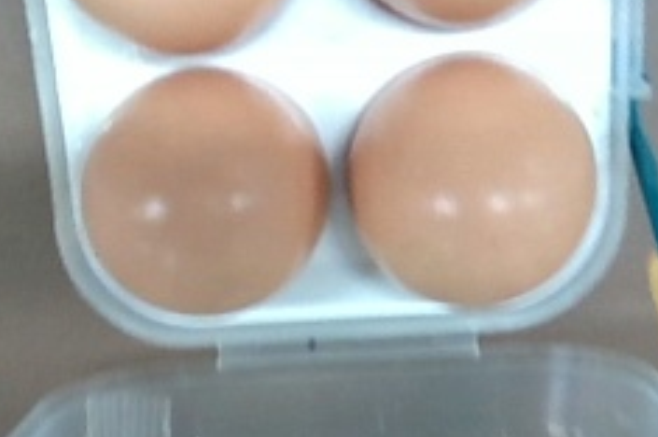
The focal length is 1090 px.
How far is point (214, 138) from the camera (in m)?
0.179
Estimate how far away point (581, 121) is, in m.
0.179
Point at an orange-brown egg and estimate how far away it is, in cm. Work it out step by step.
Position in the image: (471, 175)
Edge pixels: (364, 111), (574, 251)
Apparent size = √((574 − 364)² + (251 − 111)²) = 252 px
Real size ≈ 4.2 cm
Distance from the camera = focal length × real size / apparent size = 1090 × 4.2 / 252 = 18.2 cm
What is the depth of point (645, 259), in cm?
22.9
